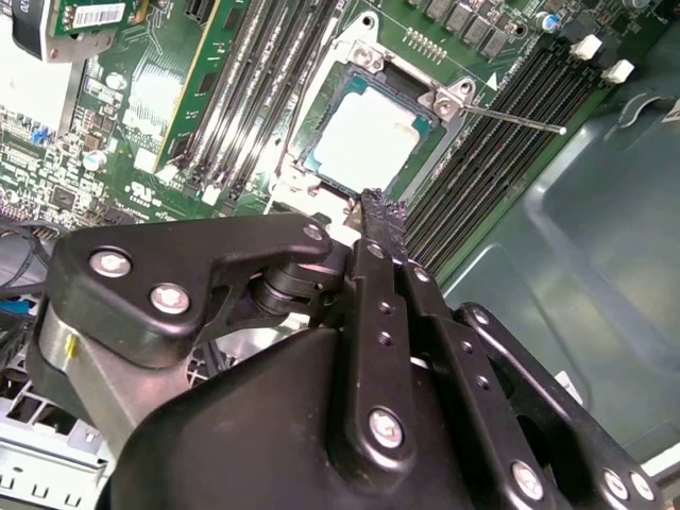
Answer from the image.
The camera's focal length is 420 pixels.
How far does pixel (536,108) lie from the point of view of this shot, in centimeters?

20.6 centimeters

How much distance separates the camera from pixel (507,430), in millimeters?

74 millimeters

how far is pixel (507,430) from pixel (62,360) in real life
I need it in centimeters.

7.9 centimeters

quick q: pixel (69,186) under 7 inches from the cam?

No

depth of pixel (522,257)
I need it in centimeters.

21.4 centimeters

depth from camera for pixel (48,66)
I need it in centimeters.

19.2 centimeters

